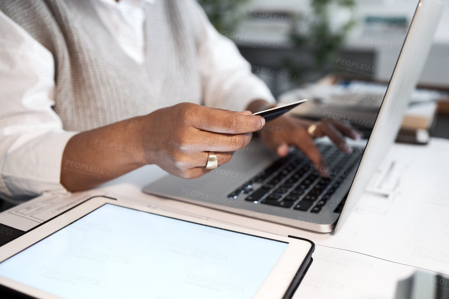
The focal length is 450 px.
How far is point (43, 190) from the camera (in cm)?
59.3
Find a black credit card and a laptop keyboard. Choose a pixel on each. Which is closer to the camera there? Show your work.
Black credit card: pixel (278, 110), depth ≈ 49.2 cm
Laptop keyboard: pixel (299, 181), depth ≈ 61.4 cm
Depths: 49.2 < 61.4
Answer: black credit card
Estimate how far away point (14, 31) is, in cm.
61.5
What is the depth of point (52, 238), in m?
0.444
